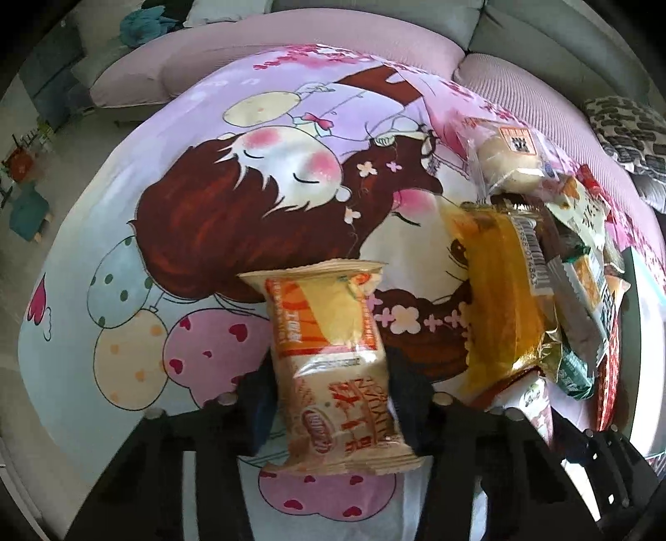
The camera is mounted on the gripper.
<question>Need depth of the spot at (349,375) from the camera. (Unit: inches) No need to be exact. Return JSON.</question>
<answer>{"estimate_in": 4}</answer>
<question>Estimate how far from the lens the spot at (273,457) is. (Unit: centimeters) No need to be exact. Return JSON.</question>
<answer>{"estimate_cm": 10}</answer>
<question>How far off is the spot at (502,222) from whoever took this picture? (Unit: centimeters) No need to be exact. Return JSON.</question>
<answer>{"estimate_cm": 11}</answer>
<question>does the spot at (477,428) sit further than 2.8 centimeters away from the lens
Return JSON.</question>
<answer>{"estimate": true}</answer>
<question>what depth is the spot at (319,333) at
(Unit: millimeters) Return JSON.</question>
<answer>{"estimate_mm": 95}</answer>
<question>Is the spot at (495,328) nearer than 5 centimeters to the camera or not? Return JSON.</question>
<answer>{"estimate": false}</answer>
